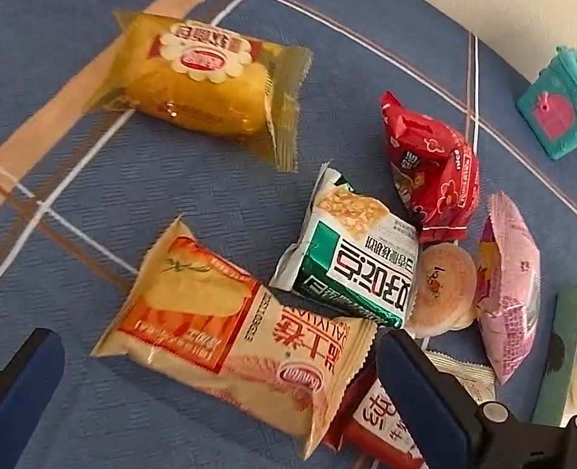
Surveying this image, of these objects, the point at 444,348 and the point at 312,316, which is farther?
the point at 444,348

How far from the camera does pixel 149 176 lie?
17.0cm

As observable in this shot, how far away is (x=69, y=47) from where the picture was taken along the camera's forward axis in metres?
0.180

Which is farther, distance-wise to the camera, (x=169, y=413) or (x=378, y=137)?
(x=378, y=137)

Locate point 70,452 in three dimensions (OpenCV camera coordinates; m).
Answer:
(-0.085, 0.092, 0.117)

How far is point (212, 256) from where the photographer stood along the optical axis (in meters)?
0.146

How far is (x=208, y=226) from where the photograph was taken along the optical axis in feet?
0.561

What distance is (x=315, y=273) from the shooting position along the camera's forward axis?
0.156m

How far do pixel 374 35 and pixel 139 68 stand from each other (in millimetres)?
197

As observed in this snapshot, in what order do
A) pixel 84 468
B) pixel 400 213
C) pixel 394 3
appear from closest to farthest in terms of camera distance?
pixel 84 468 < pixel 400 213 < pixel 394 3

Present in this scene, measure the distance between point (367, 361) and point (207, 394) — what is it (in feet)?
0.232

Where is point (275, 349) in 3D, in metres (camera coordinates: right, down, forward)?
(-0.004, 0.040, 0.128)

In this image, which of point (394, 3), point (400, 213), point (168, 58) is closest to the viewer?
point (168, 58)

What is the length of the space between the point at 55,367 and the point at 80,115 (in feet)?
0.449

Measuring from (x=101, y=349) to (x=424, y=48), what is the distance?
31.8 centimetres

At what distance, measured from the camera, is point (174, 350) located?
121mm

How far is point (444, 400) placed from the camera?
7.8cm

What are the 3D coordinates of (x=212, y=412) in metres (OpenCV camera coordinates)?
(-0.029, 0.075, 0.144)

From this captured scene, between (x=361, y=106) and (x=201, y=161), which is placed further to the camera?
(x=361, y=106)

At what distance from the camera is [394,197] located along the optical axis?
211 mm

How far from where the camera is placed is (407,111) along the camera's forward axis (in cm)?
18.8

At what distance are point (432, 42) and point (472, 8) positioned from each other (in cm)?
10.1

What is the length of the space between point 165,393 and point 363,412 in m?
0.084
